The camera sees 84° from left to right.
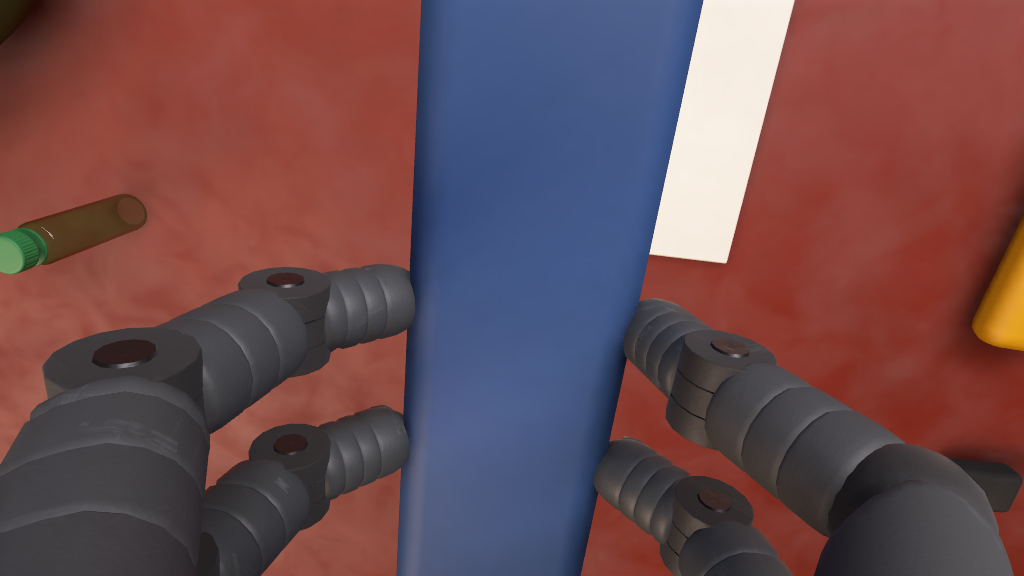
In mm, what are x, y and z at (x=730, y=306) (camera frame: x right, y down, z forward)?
(132, 11, 347)

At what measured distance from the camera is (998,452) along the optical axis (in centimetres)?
37.4

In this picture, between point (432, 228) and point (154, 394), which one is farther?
point (432, 228)

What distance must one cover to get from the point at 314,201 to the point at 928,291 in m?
0.364

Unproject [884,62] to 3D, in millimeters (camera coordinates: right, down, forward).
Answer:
(191, -116, 295)

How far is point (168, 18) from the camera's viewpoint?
1.001 ft

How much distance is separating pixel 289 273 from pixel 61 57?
12.42 inches

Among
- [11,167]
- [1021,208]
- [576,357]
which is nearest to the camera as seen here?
[576,357]

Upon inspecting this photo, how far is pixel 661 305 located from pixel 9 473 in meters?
0.103

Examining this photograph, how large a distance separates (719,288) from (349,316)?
280mm

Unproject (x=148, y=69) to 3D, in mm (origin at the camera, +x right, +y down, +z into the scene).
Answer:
(-199, -120, 315)

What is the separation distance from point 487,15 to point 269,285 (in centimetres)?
6.1

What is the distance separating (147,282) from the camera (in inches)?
14.23

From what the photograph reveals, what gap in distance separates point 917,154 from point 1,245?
0.457m

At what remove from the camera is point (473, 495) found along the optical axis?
0.448 ft

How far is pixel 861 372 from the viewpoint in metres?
0.359

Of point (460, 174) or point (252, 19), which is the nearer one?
point (460, 174)

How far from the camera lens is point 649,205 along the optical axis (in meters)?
0.110

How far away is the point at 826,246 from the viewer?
13.04 inches

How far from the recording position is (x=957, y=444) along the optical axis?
1.225 ft

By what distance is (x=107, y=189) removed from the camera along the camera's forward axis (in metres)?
0.341

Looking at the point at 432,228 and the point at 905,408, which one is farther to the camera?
the point at 905,408

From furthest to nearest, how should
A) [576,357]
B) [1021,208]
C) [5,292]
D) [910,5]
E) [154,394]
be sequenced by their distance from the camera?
[5,292] → [1021,208] → [910,5] → [576,357] → [154,394]
